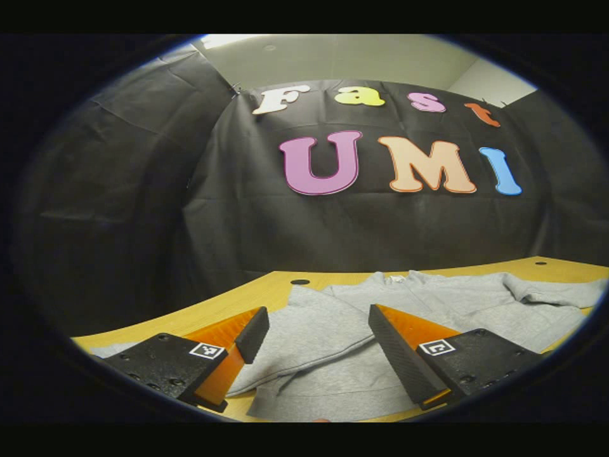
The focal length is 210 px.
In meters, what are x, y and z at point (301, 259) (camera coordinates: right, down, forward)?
(-0.014, 0.137, 0.772)

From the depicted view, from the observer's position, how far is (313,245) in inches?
30.16

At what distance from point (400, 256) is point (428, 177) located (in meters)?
0.377

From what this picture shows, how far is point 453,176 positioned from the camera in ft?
2.144

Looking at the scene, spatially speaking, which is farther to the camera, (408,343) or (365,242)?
(365,242)

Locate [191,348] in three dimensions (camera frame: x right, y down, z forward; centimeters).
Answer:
(-5.3, 6.2, 6.7)

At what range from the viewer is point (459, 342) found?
0.195ft

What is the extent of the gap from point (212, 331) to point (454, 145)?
3.453 ft

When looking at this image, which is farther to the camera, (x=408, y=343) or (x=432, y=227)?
(x=432, y=227)

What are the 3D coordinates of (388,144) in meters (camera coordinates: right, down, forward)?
(0.343, -0.401, 0.726)

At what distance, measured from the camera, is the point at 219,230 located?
0.819m

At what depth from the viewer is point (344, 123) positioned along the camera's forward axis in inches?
31.30

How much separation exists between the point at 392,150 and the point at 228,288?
0.959 m

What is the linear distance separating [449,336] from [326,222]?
0.693 meters

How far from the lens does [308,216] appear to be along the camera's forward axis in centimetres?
78.3

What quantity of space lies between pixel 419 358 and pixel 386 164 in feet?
2.649

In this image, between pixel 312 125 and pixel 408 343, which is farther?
pixel 312 125

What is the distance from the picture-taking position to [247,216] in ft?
2.702

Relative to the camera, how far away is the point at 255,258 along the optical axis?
809mm

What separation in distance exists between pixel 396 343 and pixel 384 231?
66.0 centimetres

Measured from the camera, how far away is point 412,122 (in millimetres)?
736
